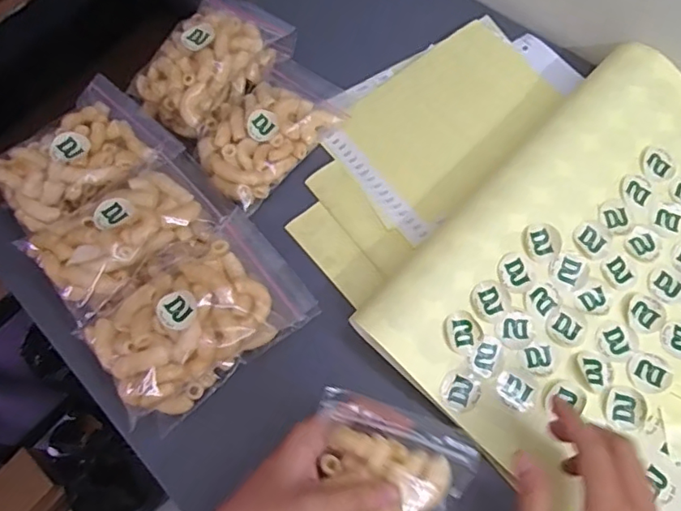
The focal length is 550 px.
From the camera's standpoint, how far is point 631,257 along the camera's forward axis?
39.8 centimetres

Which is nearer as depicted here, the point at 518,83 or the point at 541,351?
the point at 541,351

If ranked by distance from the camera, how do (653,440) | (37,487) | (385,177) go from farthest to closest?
1. (37,487)
2. (385,177)
3. (653,440)

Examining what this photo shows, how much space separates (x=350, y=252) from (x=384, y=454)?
0.177 m

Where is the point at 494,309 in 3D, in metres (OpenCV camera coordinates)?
(0.108, 0.038, 0.380)

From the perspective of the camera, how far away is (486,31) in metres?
0.519

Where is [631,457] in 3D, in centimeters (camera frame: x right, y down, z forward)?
(15.2, 10.5, 28.2)

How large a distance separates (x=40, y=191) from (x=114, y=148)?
0.215 ft

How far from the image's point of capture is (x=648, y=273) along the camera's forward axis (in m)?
0.394

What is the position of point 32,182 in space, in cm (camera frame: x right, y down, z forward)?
(-23.9, -5.6, 43.9)

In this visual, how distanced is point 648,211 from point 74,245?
16.76 inches

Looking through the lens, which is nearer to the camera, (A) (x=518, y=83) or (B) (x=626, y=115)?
(B) (x=626, y=115)

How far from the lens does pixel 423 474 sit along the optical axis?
32.1 cm

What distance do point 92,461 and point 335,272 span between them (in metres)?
0.989

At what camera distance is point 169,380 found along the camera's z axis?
1.216 ft

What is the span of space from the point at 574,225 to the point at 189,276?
0.284m

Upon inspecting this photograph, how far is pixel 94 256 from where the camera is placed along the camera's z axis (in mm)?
409

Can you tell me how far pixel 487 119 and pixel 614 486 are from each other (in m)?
0.316

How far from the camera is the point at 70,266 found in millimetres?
406

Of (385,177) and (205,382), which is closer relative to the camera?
(205,382)

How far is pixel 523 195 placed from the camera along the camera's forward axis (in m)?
0.399

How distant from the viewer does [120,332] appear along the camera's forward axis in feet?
1.273

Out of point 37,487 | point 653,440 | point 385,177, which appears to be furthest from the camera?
point 37,487
